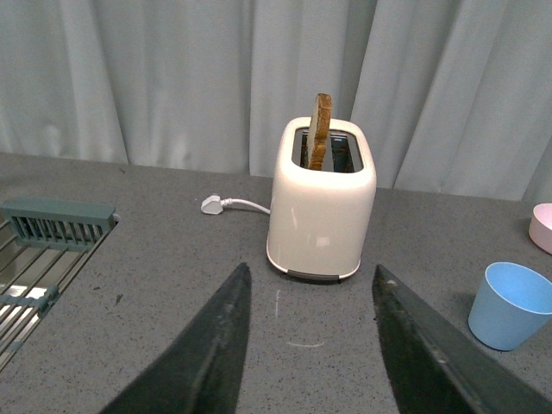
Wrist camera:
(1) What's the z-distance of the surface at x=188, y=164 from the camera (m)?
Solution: 0.754 m.
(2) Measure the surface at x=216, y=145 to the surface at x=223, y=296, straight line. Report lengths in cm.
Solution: 66.9 cm.
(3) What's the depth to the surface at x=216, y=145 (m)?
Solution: 0.722 m.
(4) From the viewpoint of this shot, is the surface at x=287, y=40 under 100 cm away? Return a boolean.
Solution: True
